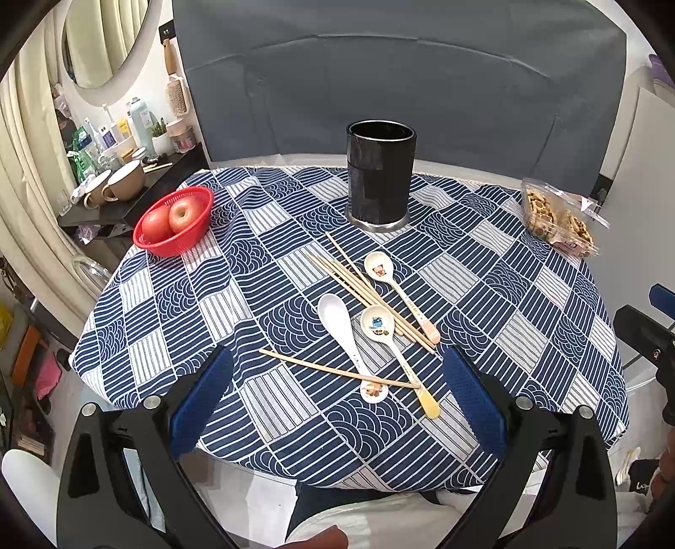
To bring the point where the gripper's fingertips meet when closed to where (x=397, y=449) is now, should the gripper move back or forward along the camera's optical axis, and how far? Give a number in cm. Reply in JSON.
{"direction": "forward", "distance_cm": 9.2}

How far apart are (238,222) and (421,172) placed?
42.2cm

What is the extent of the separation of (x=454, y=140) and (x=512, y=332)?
0.46 metres

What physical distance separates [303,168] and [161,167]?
1.330ft

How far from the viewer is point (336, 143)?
1.933ft

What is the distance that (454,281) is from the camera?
35.6cm

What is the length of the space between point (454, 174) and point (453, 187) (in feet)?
0.27

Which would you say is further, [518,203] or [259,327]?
[518,203]

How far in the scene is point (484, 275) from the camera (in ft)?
1.19

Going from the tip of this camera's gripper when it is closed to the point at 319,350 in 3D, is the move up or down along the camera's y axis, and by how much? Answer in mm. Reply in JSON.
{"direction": "down", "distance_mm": 56}

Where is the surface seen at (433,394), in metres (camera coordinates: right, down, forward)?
(0.110, 0.135, 0.258)

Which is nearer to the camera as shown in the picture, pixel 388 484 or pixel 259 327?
pixel 388 484

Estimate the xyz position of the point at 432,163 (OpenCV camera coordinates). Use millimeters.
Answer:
(240, -278, 575)

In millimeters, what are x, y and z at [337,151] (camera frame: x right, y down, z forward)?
(3, -312, 608)

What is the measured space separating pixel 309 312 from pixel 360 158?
227mm

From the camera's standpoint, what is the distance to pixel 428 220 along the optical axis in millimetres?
436

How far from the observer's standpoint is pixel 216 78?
466mm

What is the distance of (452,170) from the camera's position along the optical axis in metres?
0.57

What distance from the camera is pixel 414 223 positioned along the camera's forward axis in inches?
17.40

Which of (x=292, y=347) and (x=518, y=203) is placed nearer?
(x=292, y=347)

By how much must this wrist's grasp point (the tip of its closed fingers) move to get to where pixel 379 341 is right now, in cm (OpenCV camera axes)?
(5.2, 4.6, 17.6)

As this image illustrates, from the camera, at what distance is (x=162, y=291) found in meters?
0.37

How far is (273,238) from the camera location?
429mm

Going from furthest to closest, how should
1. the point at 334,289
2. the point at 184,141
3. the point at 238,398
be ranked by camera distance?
the point at 184,141 > the point at 334,289 > the point at 238,398

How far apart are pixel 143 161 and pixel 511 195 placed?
1.00m

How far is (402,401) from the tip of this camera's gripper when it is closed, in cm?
17.9

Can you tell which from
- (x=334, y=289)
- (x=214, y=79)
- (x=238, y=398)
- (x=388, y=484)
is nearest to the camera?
(x=388, y=484)
